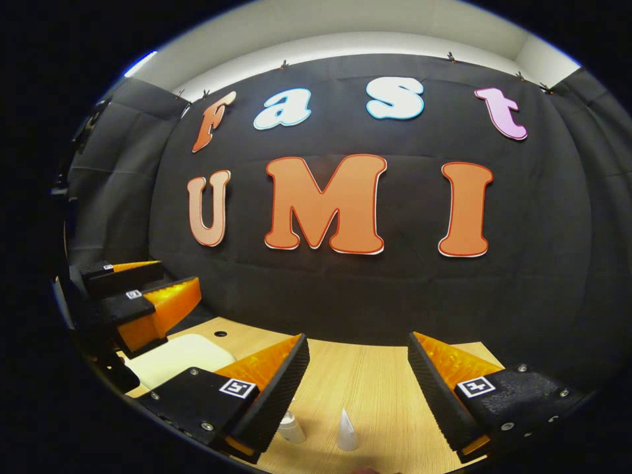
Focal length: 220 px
Q1. What's the camera's distance to pixel <488, 174> (inches)?
A1. 18.3

Q2. So how far away from us is pixel <326, 85> in this picture (inches)?
A2. 24.4

Q3. camera distance: pixel <497, 222> less than pixel <262, 114>?
A3. Yes.

Q4. What's the camera depth reading for pixel <498, 316> (inches)?
A4. 18.8

Q5. Estimate how far from the lens pixel <318, 297> is. (in inches)
A5. 26.3

Q6. Give me the range from the camera to pixel <236, 149>. (in inches)
A6. 29.2

